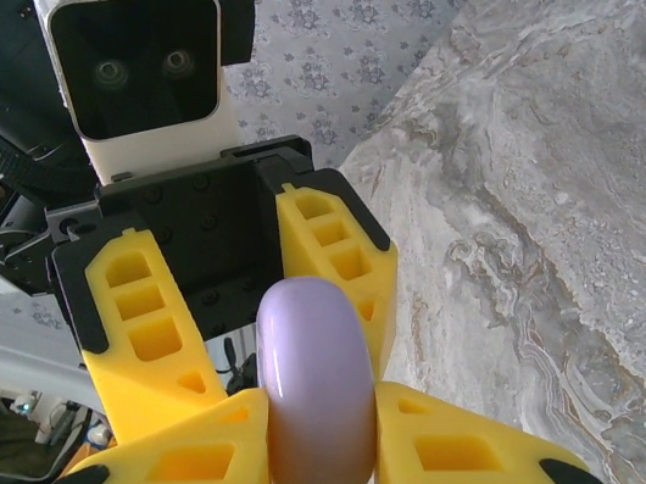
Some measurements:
sensor-to-case at pixel (316, 400) distance: 8.1 cm.
camera range to pixel (72, 157): 20.0 cm.
straight-line distance pixel (237, 321) to the case at pixel (316, 400): 10.3 cm.
